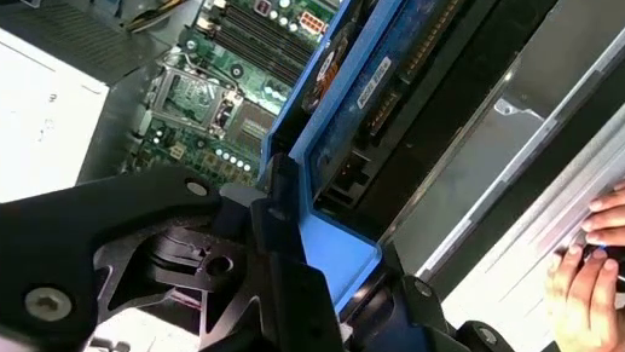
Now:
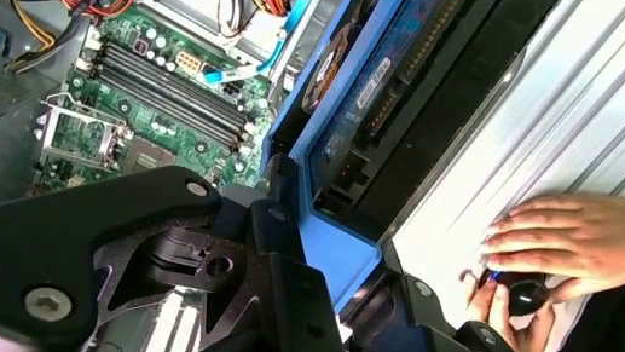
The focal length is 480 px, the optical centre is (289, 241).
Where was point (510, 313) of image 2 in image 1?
[617, 290]
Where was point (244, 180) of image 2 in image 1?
hidden
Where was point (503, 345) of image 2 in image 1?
on the gripper
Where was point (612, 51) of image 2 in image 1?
out of view
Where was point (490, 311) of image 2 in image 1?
[594, 287]
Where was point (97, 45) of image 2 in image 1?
[222, 2]
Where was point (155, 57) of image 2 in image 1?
[278, 17]
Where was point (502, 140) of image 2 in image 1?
hidden
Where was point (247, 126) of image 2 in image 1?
hidden
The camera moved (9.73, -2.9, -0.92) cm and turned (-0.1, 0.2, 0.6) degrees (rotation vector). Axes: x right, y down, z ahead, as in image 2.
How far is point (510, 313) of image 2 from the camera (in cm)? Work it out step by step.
In image 1: (617, 290)
Lens distortion: small
Without the rotation = (617, 290) rotated by (0.1, -0.2, -0.6) degrees = (615, 286)
Disparity in x = 615 − 510 = 105 px
Pixels from centre = 615 − 289 = 326 px
Depth = (focal length × move right − pixels from centre × move ahead) ÷ disparity = (480 × 9.73 − 326 × (-0.92)) ÷ 105 = (4670.4 − (-299.92)) ÷ 105 = 4970.32 ÷ 105 = 47.3 cm
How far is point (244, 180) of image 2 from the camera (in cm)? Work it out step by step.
In image 1: hidden, so can't triangulate
Estimated depth ≈ 45.5 cm
